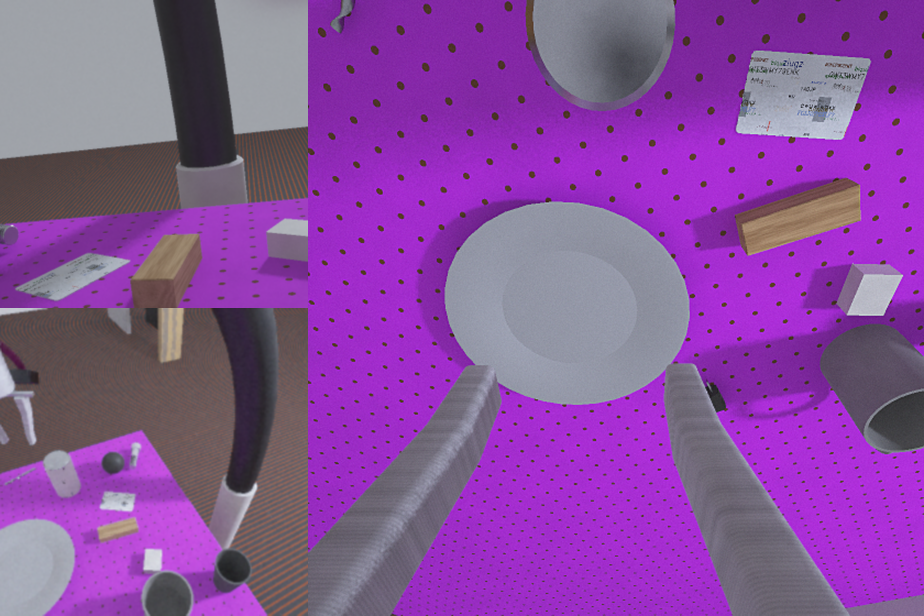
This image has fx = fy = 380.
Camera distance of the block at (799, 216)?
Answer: 31.4 cm
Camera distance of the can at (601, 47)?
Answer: 17.0 cm
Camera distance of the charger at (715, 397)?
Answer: 43.6 cm
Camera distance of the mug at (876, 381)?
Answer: 35.1 cm
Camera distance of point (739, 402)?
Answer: 46.7 cm
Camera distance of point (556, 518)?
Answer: 61.5 cm
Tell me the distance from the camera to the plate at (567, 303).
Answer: 38.4 cm
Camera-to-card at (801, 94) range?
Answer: 28.6 cm
